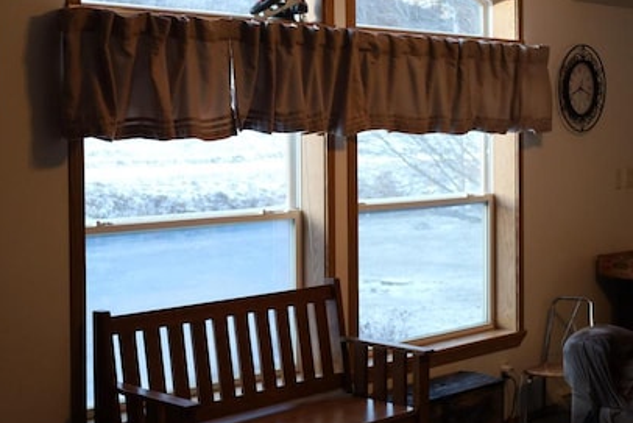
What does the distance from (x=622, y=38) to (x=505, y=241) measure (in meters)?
1.42

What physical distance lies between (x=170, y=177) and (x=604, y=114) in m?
2.66

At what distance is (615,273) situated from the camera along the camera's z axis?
213 inches

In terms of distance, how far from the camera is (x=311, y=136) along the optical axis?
4.25 metres

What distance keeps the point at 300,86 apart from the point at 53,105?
3.02ft

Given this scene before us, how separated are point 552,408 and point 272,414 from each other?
2.01 metres

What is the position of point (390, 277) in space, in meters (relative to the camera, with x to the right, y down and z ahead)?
(0.33, 0.29, 4.62)

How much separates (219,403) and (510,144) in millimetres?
2081

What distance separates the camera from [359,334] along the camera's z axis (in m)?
4.46

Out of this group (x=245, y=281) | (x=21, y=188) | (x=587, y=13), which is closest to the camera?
(x=21, y=188)

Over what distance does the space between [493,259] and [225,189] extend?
64.9 inches

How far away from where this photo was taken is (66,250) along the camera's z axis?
356 cm

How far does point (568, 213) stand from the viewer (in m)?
5.35

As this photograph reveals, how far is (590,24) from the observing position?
5381 millimetres

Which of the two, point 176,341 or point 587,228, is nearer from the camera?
point 176,341

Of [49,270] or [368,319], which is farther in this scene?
[368,319]

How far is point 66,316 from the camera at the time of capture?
3.57 metres

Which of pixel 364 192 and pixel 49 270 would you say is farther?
pixel 364 192

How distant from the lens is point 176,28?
3617 mm

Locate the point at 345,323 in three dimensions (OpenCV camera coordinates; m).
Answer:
(0.12, 0.46, 4.25)

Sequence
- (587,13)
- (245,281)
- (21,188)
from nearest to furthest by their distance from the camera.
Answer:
(21,188) < (245,281) < (587,13)

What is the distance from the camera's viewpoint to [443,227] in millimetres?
4864

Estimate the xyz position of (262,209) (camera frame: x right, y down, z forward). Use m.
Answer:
(-0.22, -0.01, 4.18)
